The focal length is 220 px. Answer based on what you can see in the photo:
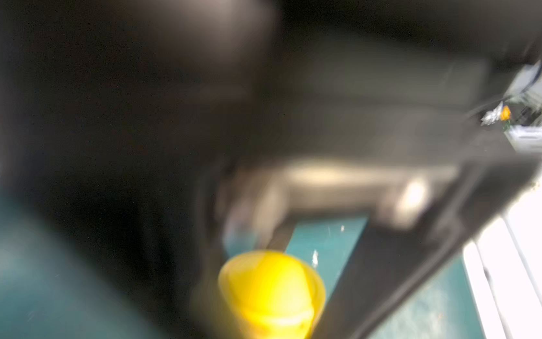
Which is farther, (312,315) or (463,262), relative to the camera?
(463,262)

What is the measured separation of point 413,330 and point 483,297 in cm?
6.3

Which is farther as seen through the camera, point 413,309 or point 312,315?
point 413,309

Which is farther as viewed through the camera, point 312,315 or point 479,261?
point 479,261

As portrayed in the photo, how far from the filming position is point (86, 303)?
19.5 centimetres

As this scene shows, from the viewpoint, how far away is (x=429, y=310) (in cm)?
16.2

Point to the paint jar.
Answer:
[270,295]

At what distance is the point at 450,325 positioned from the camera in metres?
0.154

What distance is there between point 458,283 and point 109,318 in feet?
0.991

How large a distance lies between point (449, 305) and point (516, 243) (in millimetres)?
89

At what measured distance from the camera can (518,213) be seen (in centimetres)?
20.8

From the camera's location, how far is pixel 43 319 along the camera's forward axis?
189 mm

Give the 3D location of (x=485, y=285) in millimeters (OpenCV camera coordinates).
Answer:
(172, 87, 169)

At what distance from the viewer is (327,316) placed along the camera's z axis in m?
0.063

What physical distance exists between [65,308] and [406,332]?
0.301 metres

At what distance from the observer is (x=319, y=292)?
2.76 inches

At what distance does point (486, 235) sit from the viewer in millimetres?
198

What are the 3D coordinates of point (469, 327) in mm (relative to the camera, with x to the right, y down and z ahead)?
(145, 108, 151)
